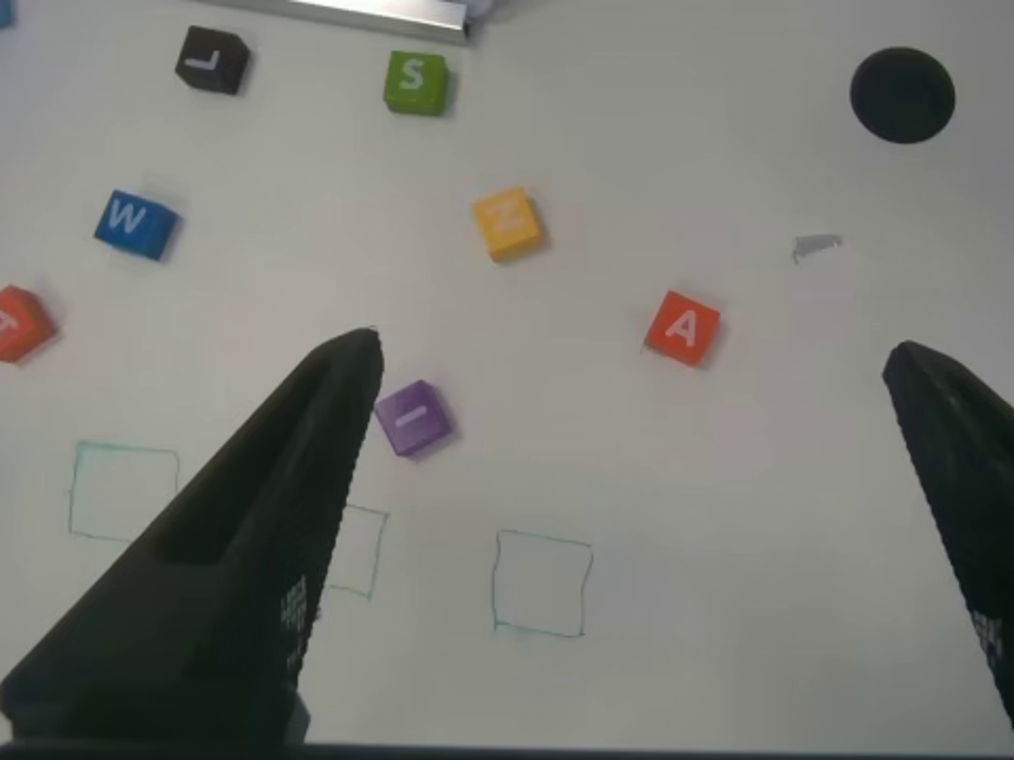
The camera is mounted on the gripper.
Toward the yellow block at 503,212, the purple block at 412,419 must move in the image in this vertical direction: up.
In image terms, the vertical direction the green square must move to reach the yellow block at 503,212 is down.
